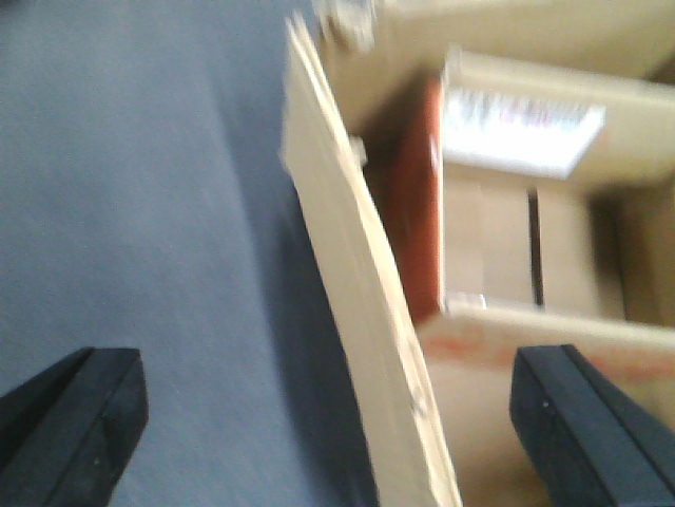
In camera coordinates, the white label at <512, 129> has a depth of 33.0 centimeters.
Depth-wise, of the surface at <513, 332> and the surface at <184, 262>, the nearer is the surface at <513, 332>.
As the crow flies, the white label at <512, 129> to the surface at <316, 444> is 23.7 centimeters.
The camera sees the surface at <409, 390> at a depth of 19.6 centimeters.
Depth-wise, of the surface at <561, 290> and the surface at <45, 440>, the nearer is the surface at <45, 440>.
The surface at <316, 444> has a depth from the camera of 33.7 centimeters.
